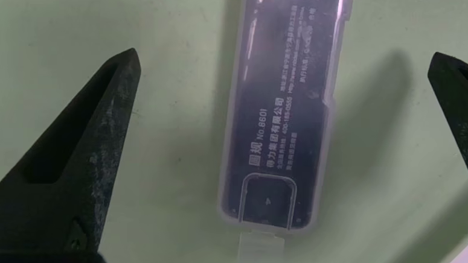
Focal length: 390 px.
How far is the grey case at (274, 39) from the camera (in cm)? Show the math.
Physical size ≈ 3.4 cm
Edges: (239, 34), (340, 49)
Size in the image = √((340 − 239)² + (49 − 34)²) = 102 px
Distance = focal length × physical size / size in the image = 390 × 3.4 / 102 = 13.0 cm
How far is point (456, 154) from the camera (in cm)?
14.4
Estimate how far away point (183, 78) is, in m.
0.146
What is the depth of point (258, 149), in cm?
13.4
